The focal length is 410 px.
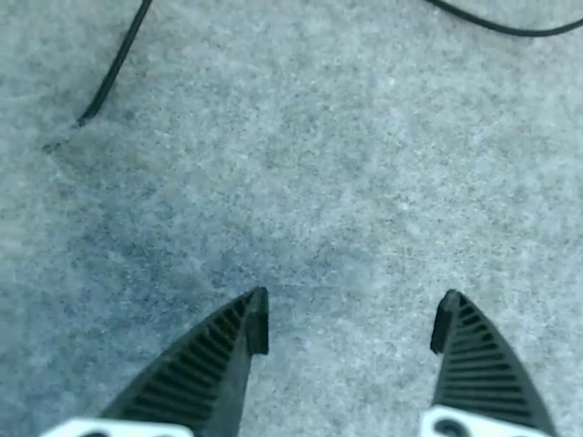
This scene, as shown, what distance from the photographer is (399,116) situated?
0.198 meters

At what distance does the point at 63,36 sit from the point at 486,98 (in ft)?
0.674

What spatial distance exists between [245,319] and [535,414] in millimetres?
67

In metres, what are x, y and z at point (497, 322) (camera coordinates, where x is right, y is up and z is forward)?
(0.087, -0.045, 0.173)

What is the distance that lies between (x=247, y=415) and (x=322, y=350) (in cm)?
3.7

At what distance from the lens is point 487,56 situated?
212mm

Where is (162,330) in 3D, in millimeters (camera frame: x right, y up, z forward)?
(-49, -45, 161)

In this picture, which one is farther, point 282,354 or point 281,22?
point 281,22

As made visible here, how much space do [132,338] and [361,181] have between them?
0.377 ft

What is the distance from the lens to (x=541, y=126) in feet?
0.664

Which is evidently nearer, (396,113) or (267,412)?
(267,412)

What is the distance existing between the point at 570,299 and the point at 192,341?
0.539 feet

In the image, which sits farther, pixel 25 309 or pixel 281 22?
pixel 281 22

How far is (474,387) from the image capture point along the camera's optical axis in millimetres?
88

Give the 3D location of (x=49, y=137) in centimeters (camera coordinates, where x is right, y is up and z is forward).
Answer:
(-10.4, 3.4, 18.0)

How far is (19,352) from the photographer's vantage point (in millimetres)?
155

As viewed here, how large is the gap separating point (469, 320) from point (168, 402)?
2.94 inches

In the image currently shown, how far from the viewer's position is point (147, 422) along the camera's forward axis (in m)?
0.079

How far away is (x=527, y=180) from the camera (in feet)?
0.633

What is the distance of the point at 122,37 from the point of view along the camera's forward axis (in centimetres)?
19.8

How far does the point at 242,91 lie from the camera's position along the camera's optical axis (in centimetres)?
19.5
